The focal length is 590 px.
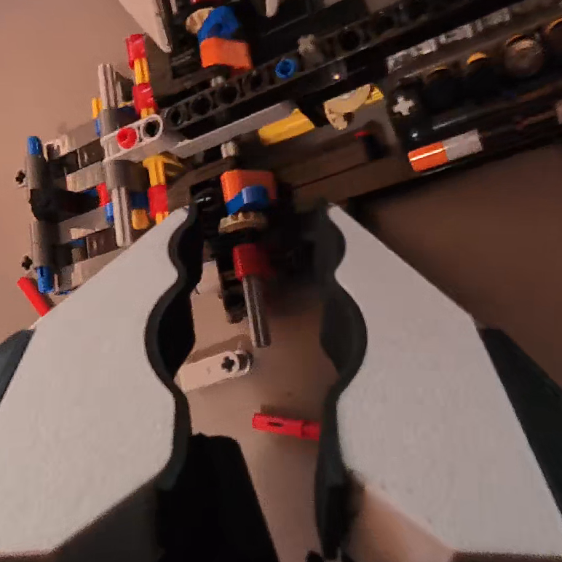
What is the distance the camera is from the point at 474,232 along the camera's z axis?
15.1 centimetres

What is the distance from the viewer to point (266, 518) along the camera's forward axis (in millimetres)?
171

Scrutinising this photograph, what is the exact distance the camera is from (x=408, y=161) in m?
0.141

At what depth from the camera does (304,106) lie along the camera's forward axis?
146 mm

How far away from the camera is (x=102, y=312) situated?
96mm

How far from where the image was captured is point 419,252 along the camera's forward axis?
0.515 feet

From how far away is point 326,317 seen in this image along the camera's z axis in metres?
0.107

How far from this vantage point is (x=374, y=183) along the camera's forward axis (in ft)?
0.483

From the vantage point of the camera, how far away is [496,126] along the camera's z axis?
0.126 meters
